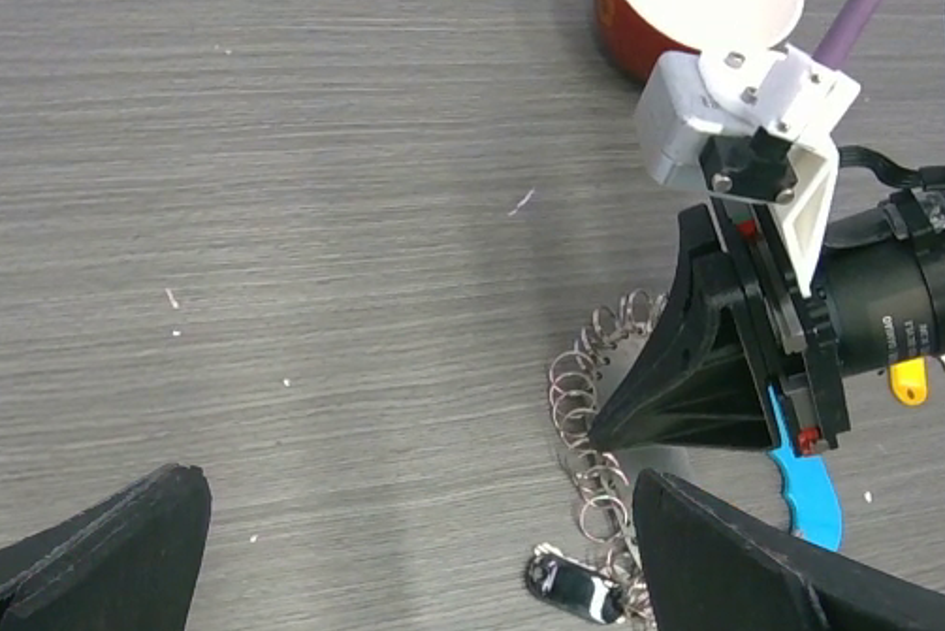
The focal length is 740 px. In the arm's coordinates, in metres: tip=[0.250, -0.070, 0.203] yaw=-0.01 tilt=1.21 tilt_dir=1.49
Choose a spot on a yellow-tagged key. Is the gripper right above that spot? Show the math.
Yellow-tagged key: at (910, 377)
Where the gripper would land: (349, 566)
Error right in the picture ≈ 0.307 m
Error up in the picture ≈ 0.104 m
Picture right, in the arm's axes = (cos(yaw), sin(yaw)) = (cos(-0.01), sin(-0.01)) = (1.000, -0.010)
Picture up, in the arm's axes = (-sin(yaw), cos(yaw)) = (0.010, 1.000)
Move = error right * picture right + error up * picture up = 0.307 * (1.000, -0.010) + 0.104 * (0.010, 1.000) = (0.308, 0.101) m
Goal = tip + move = (0.250, -0.070) + (0.308, 0.101) = (0.558, 0.031) m
Length of the move = sqrt(0.308^2 + 0.101^2) = 0.324 m
Lined up (within 0.02 m)? 0.324 >= 0.02, so no
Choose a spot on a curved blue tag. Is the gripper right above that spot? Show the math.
Curved blue tag: at (808, 490)
Where the gripper would land: (349, 566)
Error right in the picture ≈ 0.231 m
Error up in the picture ≈ 0.038 m
Picture right, in the arm's axes = (cos(yaw), sin(yaw)) = (cos(-0.01), sin(-0.01)) = (1.000, -0.010)
Picture up, in the arm's axes = (-sin(yaw), cos(yaw)) = (0.010, 1.000)
Move = error right * picture right + error up * picture up = 0.231 * (1.000, -0.010) + 0.038 * (0.010, 1.000) = (0.231, 0.036) m
Goal = tip + move = (0.250, -0.070) + (0.231, 0.036) = (0.481, -0.034) m
Length of the move = sqrt(0.231^2 + 0.036^2) = 0.234 m
Lined up (within 0.02 m)? 0.234 >= 0.02, so no
